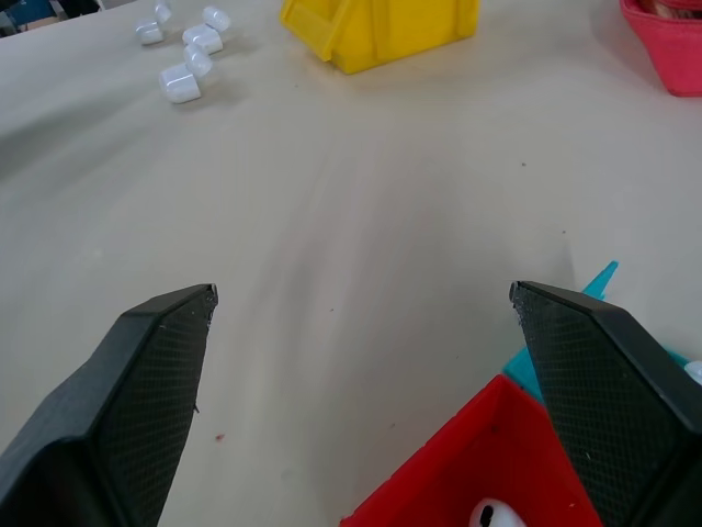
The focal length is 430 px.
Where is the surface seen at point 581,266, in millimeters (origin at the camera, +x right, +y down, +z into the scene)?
(126, 1, 230)

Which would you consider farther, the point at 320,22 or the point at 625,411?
the point at 320,22

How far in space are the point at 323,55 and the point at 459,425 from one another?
1.093 ft

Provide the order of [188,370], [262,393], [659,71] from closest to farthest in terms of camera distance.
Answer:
[188,370] → [262,393] → [659,71]

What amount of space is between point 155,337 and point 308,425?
13.8 centimetres

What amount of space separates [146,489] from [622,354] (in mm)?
75

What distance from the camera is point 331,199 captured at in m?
0.285

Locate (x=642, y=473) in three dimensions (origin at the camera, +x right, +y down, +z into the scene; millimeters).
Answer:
(42, 30, 61)

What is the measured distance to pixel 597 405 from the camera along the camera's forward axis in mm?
70

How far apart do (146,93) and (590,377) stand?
48.1 centimetres

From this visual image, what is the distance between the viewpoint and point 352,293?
0.235 m

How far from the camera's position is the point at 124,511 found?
0.199ft

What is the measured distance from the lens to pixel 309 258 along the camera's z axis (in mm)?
253

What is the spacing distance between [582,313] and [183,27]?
0.629m

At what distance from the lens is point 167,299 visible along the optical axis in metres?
0.085

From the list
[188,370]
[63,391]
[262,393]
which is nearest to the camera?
[63,391]

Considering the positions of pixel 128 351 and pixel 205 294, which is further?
pixel 205 294

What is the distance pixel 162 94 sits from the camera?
17.07 inches

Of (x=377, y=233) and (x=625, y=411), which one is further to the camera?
(x=377, y=233)

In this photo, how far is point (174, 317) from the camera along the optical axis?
78mm

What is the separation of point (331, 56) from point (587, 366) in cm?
38.7

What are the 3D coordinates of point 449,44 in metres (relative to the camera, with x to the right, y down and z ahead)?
(0.103, -0.219, 0.428)

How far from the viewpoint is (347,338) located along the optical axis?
0.219m
